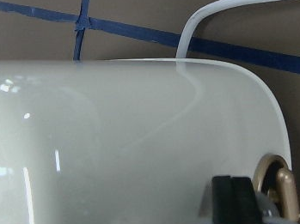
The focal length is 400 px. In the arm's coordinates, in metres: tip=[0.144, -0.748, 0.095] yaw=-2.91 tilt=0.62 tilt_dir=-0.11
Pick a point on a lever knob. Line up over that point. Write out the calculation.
Lever knob: pixel (279, 190)
Where the gripper would land: (274, 185)
Error right in the image: about 0.002 m
Error up in the image: about -0.003 m
Image right, in the arm's axes = (cos(yaw), sin(yaw)) = (cos(-2.91), sin(-2.91)) = (-0.973, -0.230)
Image up, in the arm's axes = (-sin(yaw), cos(yaw)) = (0.230, -0.973)
Move = error right * image right + error up * image up = 0.002 * (-0.973, -0.230) + (-0.003) * (0.230, -0.973) = (-0.003, 0.002) m
Target = tip + move = (0.144, -0.748) + (-0.003, 0.002) = (0.141, -0.746) m
Length of the move = sqrt((-0.003)^2 + 0.002^2) = 0.004 m
Lined up already (within 0.02 m)? 0.004 < 0.02, so yes
